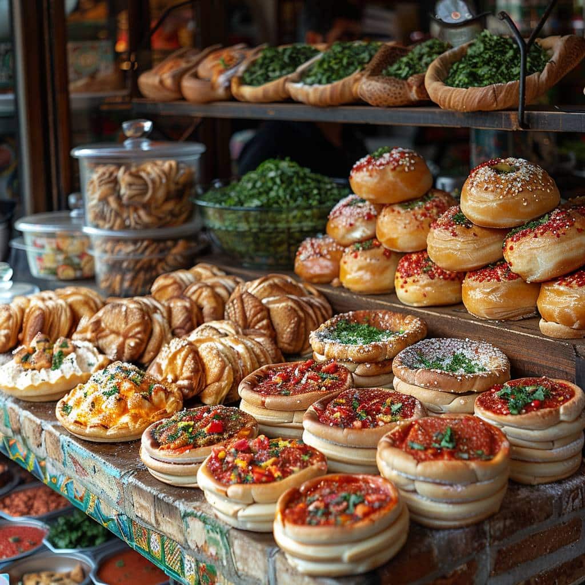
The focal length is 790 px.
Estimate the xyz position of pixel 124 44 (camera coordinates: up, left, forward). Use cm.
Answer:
(158, 107, 502)

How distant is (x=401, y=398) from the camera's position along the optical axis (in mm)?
2354

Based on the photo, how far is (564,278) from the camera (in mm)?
2523

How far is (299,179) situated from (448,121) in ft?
3.47

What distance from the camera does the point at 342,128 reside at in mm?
5625

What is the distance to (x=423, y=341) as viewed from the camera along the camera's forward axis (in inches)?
109

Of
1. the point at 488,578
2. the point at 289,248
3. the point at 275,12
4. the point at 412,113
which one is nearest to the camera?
the point at 488,578

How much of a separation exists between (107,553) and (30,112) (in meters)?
2.69

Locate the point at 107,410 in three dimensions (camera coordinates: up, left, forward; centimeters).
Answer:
(-39, 61, 260)

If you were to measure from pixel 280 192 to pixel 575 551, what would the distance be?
2.06 meters

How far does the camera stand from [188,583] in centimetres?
221

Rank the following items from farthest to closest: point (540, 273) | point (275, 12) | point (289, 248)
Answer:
1. point (275, 12)
2. point (289, 248)
3. point (540, 273)

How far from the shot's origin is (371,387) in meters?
2.73

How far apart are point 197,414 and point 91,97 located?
10.1ft

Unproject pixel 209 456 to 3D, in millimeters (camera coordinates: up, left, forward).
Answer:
(-453, 229, 2174)

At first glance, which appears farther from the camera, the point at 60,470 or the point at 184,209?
the point at 184,209

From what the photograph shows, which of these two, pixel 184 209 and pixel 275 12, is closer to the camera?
pixel 184 209

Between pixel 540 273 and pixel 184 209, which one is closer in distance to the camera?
pixel 540 273

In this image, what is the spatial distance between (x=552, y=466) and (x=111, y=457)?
1338mm

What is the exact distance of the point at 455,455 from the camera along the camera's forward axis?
1.99m

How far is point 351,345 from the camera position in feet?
8.96

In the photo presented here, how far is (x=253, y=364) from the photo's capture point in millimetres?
2883

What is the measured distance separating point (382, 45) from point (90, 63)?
2149mm
